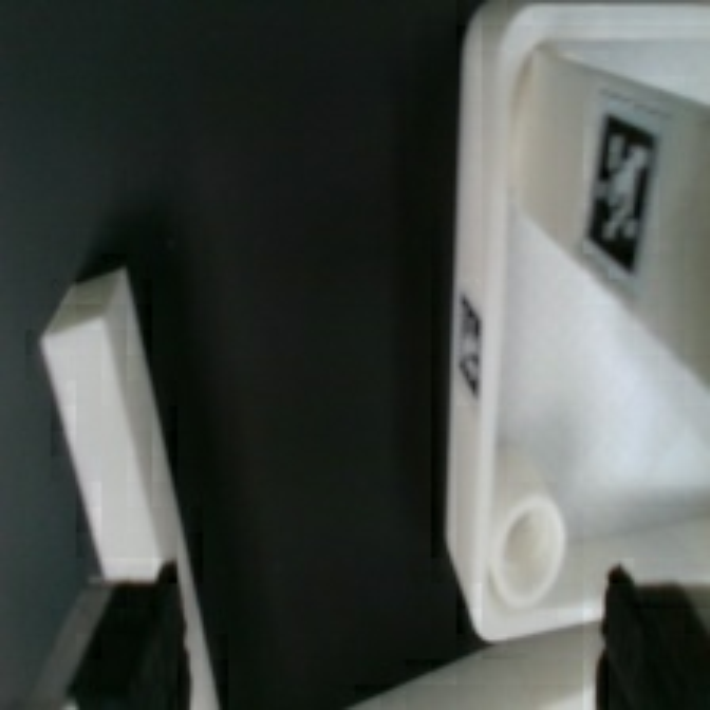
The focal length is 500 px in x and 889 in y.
How far back from the lens is the spot at pixel (429, 293)? (in centimeters) Answer: 22.0 cm
What's the depth of the spot at pixel (239, 36) in this frame? (in centimeters) Answer: 18.5 cm
distance from camera to the spot at pixel (312, 33)? (in centimeters) Answer: 18.9 cm
Length of the straight line joining the spot at pixel (404, 280) and the spot at pixel (239, 36)? (in centimeters) Answer: 8.6 cm
What's the z-distance of the spot at pixel (359, 207) from the camera? (in centimeters) Answer: 20.6 cm
Is the separation between the spot at pixel (654, 534) and the camera under 70 cm? Answer: yes
How far apart, point to point, are the spot at pixel (654, 534) and the spot at pixel (429, 293)? (in centimeters) Answer: 15.4 cm
How far are the spot at pixel (359, 207) and the spot at pixel (312, 33) from each other? (in centimeters) Answer: 4.2 cm
